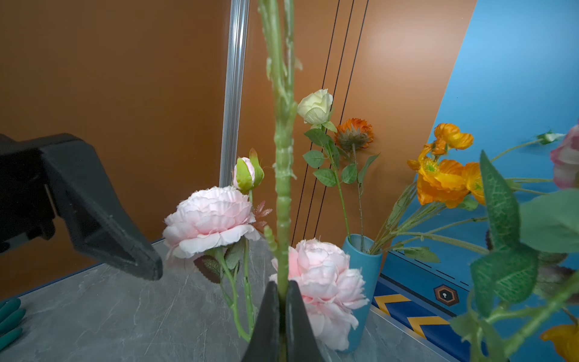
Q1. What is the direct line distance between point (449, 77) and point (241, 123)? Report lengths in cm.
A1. Just about 61.4 cm.

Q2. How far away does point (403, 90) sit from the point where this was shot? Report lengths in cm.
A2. The depth is 46.0 cm.

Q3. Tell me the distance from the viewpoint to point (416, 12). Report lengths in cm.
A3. I'd estimate 42.5 cm.

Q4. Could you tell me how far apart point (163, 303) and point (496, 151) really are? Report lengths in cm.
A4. That's roughly 74.5 cm.

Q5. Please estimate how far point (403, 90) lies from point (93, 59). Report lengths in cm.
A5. Somewhere around 69.4 cm.

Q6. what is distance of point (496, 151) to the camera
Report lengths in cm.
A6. Somewhere near 38.7 cm.

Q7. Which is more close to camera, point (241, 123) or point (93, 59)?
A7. Point (93, 59) is closer to the camera.

